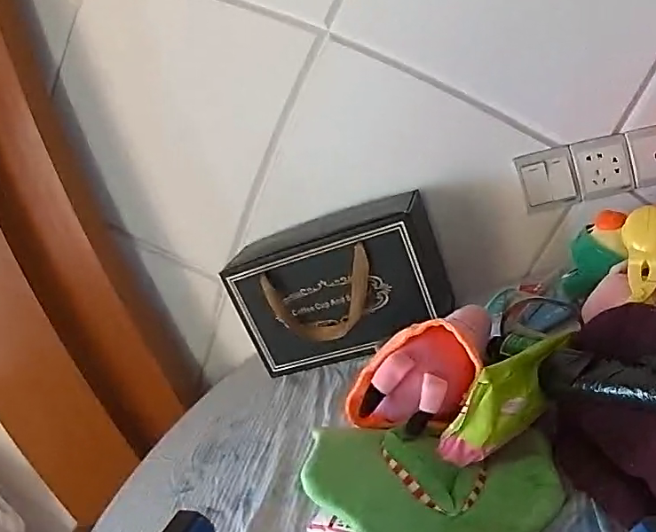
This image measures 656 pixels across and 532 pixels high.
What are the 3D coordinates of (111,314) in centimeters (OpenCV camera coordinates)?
(-34.4, 6.4, 81.5)

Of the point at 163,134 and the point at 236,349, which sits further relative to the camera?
the point at 236,349

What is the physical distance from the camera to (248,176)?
0.808 m

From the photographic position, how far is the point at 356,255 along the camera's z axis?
2.228 ft

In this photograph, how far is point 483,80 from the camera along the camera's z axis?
2.265ft

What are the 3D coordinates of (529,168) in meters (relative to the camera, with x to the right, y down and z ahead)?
(0.272, -0.142, 0.714)

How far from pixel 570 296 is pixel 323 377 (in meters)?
0.343

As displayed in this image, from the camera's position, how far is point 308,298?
28.46 inches

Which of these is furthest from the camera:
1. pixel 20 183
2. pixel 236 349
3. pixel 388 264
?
pixel 236 349

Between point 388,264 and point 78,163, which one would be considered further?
point 78,163

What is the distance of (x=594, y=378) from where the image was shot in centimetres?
36.6

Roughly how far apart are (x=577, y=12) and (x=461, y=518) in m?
0.640

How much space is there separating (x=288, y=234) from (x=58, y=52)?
512mm

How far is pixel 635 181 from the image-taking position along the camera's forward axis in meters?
0.681

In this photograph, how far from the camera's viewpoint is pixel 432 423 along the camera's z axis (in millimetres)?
435

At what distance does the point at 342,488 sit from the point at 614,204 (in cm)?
57.2

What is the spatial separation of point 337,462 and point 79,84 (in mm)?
734

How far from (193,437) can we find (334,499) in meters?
0.414

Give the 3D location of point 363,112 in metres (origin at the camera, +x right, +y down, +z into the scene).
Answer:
(0.044, -0.215, 0.740)

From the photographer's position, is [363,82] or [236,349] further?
[236,349]

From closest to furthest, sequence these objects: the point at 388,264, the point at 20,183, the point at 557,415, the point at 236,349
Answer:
the point at 557,415, the point at 388,264, the point at 20,183, the point at 236,349

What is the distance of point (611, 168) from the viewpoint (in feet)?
2.242

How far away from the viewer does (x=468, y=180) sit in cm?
74.4
